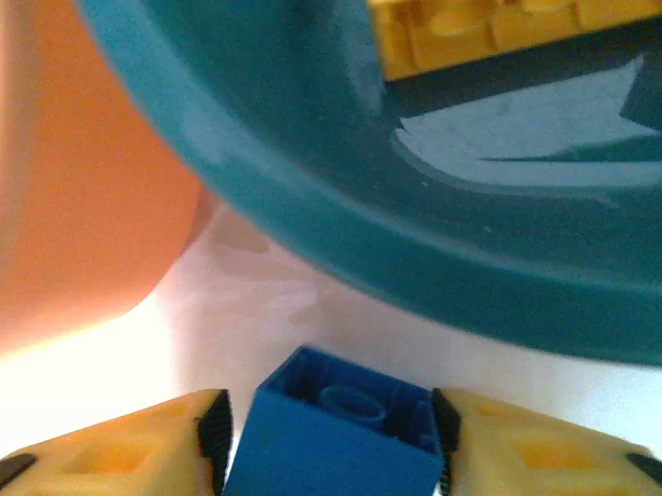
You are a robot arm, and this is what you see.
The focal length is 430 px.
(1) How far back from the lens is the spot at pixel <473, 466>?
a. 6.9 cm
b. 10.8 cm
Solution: a. 6.9 cm
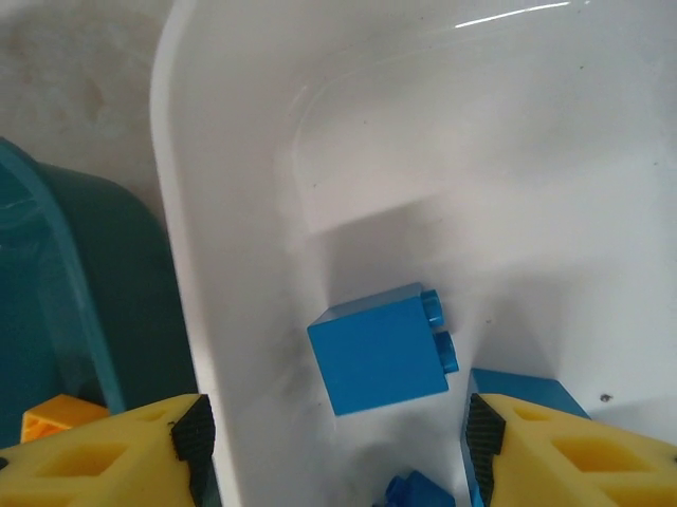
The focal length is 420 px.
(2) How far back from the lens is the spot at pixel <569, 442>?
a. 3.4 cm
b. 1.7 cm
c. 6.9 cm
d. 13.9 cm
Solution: c. 6.9 cm
